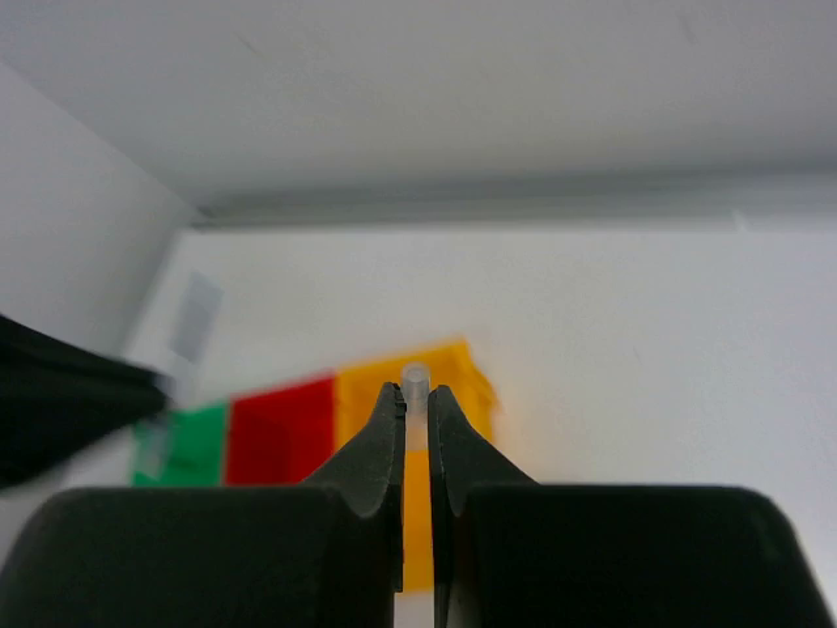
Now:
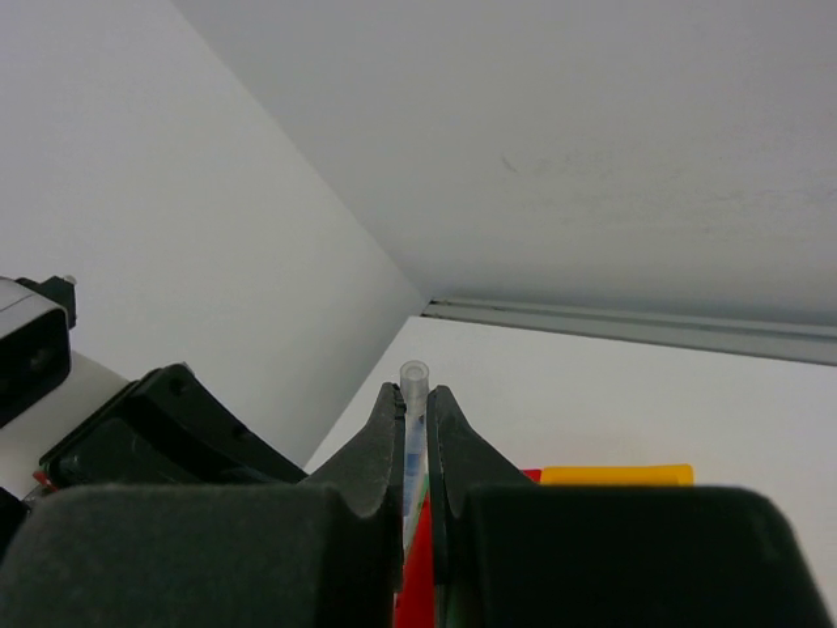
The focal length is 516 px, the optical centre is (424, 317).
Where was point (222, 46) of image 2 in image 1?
out of view
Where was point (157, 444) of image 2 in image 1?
moved
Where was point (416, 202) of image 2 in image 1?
[153, 96]
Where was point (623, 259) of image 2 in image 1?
[388, 147]
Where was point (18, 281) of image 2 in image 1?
moved
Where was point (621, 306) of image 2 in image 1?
[395, 194]
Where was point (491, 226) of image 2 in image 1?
[247, 121]
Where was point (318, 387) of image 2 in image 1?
[86, 329]
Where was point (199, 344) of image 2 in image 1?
out of view
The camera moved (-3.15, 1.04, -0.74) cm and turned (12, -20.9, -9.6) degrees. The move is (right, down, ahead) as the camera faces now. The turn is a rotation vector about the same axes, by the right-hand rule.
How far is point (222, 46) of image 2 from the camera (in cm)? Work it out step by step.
In image 1: out of view, so can't triangulate
Depth by eye: about 73.3 cm
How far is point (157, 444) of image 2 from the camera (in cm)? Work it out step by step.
In image 1: it moved, so can't triangulate
Depth by eye: about 19.4 cm
